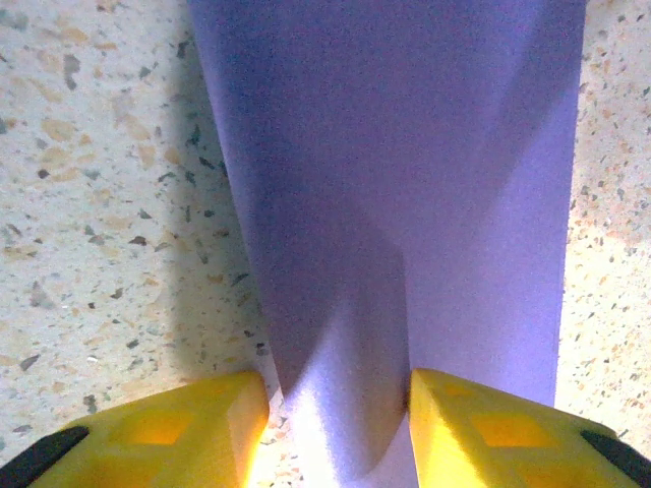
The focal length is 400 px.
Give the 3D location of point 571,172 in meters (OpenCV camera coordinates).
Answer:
(0.065, -0.019, 0.105)

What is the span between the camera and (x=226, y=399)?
0.243ft

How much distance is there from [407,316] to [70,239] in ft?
0.24

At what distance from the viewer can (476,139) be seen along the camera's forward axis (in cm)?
8.8

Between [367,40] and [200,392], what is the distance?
74 millimetres

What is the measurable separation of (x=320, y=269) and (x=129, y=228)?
0.04 metres

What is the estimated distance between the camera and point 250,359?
0.290 feet

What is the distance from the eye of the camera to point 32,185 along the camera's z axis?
0.07 meters

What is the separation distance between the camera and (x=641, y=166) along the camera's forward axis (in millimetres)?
114

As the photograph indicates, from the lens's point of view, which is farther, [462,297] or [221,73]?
[462,297]

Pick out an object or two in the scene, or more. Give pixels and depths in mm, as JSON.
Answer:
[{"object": "paper", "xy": [407, 184], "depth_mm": 85}]

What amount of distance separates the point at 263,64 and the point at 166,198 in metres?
0.03

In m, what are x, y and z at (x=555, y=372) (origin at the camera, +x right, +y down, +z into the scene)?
(0.076, 0.043, 0.129)

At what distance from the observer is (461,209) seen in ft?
0.30

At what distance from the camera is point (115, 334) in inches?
3.01

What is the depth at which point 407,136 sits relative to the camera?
0.266 ft
